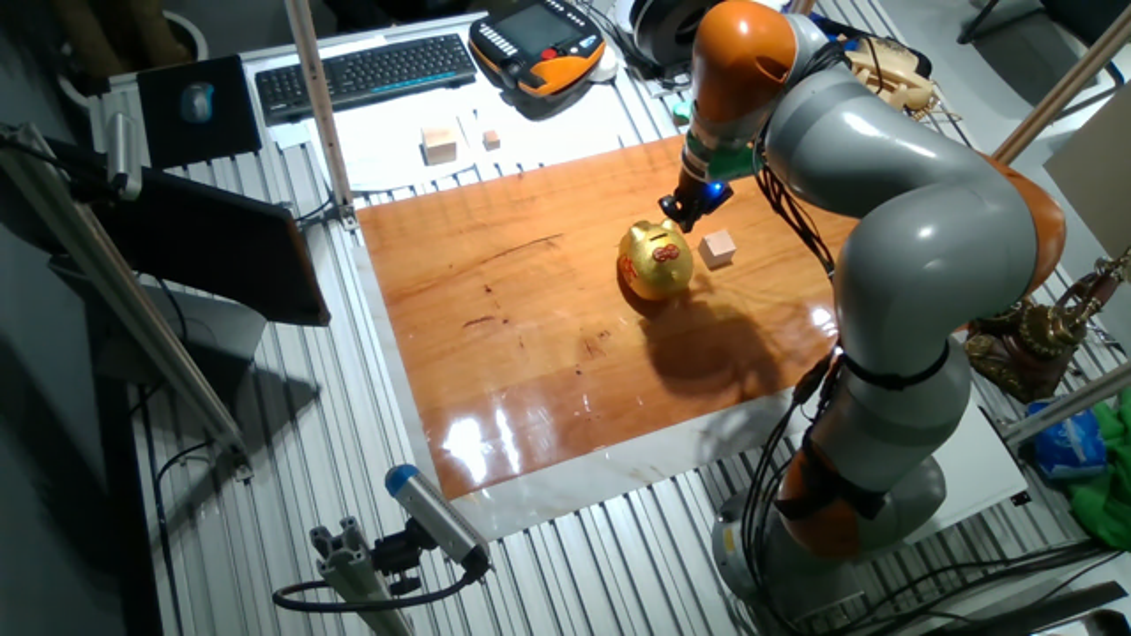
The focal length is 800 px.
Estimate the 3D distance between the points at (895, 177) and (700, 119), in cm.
33.4
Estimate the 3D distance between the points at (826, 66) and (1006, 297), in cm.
38.8
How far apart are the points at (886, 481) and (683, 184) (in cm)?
54.2
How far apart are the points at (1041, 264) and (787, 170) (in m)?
0.271
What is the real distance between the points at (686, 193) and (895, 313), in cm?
55.6
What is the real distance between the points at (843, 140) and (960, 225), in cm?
16.8
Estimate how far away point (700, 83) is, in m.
1.033
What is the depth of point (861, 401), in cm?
86.3
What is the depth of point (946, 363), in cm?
79.4
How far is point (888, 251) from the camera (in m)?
0.717
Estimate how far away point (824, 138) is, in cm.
83.8
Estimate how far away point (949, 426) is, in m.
0.852
